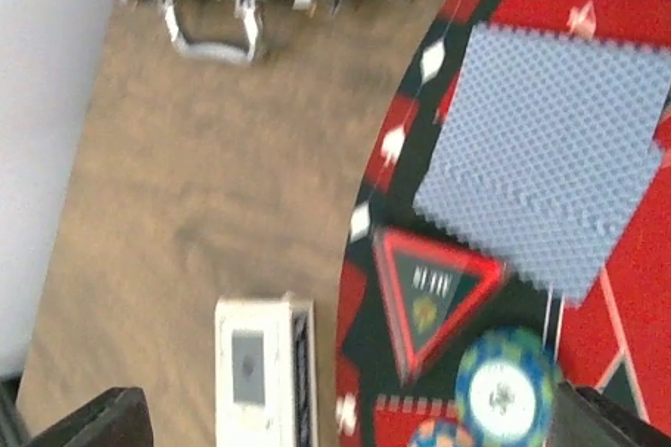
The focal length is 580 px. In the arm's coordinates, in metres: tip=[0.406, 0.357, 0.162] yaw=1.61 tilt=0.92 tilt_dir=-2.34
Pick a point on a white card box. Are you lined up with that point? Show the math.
White card box: pixel (264, 338)
Spot straight below the gripper: (626, 365)
Gap right in the image ≈ -0.173 m
Gap up in the image ≈ 0.004 m
Image right, in the arm's axes = (cos(yaw), sin(yaw)) = (cos(1.61), sin(1.61)) = (-0.039, 0.999)
Image up, in the arm's axes = (-sin(yaw), cos(yaw)) = (-0.999, -0.039)
Move = gap right × image right + gap up × image up = -0.173 × (-0.039, 0.999) + 0.004 × (-0.999, -0.039) = (0.003, -0.173) m
Goal = tip + move = (0.406, 0.357) + (0.003, -0.173) = (0.409, 0.184) m
Length of the move = √(0.003² + (-0.173)²) = 0.173 m
Lined up (within 0.02 m)? 0.173 ≥ 0.02, so no
